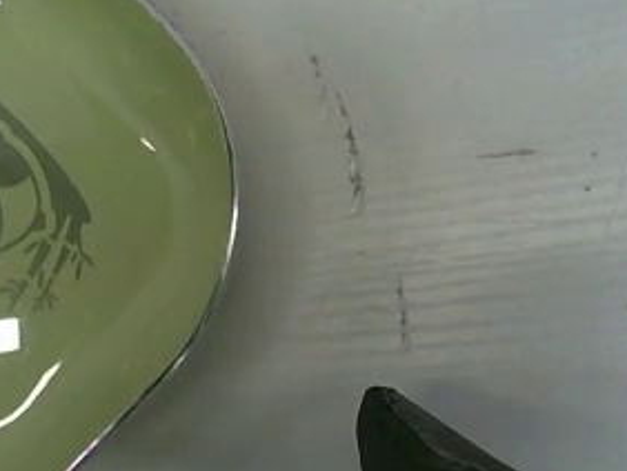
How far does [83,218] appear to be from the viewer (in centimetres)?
20.7

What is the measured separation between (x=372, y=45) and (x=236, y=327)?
0.225 ft

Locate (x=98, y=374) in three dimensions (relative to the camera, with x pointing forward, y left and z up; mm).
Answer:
(198, 50, -32)

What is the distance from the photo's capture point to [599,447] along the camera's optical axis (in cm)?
17.8

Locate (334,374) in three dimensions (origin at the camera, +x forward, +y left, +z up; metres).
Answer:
(0.191, -0.004, -0.030)

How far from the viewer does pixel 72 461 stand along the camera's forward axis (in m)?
0.166

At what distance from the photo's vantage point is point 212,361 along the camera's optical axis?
0.651 ft

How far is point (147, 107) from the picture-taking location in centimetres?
19.8

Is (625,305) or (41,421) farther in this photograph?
(41,421)

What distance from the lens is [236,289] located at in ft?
0.652

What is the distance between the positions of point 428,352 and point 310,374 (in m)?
0.026

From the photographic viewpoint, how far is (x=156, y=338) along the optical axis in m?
0.189

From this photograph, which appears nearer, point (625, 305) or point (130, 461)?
point (625, 305)

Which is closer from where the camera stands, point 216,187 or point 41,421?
point 216,187

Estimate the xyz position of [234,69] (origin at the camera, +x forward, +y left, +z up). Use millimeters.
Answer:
(203, 18, 38)

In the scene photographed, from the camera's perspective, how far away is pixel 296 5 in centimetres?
20.1

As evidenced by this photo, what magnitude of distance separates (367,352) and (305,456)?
0.089 feet

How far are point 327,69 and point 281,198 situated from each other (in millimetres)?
30

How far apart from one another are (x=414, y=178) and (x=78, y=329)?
0.086m

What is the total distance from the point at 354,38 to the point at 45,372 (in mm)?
106

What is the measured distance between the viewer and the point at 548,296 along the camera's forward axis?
0.183 m
